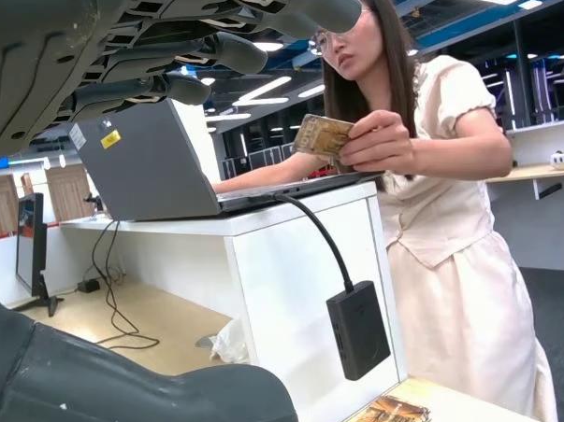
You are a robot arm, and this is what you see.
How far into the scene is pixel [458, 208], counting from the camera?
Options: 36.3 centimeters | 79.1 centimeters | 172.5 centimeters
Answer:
79.1 centimeters
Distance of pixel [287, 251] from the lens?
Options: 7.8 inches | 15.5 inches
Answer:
15.5 inches
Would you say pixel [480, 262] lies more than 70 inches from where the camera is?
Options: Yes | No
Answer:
No
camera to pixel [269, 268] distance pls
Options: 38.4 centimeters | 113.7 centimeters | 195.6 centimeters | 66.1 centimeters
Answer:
38.4 centimeters
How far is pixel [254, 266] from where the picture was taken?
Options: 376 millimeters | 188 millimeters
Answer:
376 millimeters
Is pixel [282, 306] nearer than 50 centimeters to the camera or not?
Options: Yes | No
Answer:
Yes
